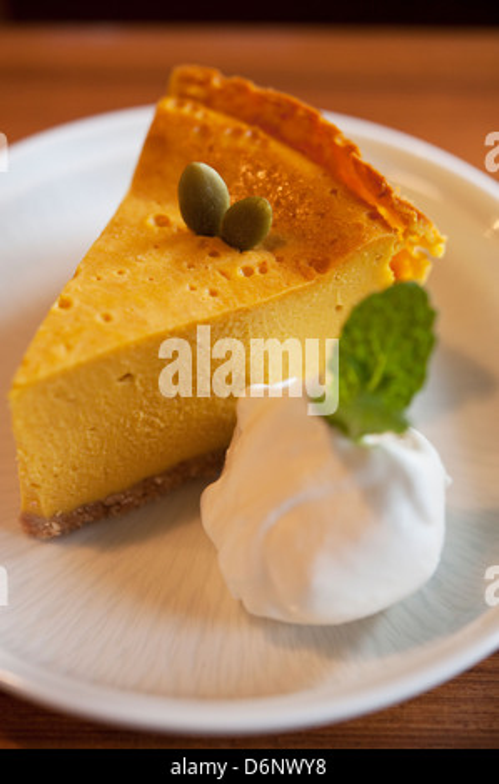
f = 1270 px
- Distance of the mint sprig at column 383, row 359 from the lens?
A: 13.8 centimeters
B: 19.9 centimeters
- B
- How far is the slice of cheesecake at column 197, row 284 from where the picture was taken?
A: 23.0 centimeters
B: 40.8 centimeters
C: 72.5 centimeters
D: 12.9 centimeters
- A
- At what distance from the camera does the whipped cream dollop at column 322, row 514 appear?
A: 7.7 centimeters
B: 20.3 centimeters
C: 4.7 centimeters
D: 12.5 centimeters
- B
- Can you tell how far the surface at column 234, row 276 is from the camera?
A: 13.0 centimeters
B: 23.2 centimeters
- B
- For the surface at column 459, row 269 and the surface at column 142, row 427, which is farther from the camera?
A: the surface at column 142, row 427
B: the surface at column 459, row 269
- B
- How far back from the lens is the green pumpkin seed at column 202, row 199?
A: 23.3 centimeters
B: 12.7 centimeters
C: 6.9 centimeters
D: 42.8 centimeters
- A
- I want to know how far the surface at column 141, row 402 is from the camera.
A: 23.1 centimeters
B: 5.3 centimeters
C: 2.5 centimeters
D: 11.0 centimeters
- A
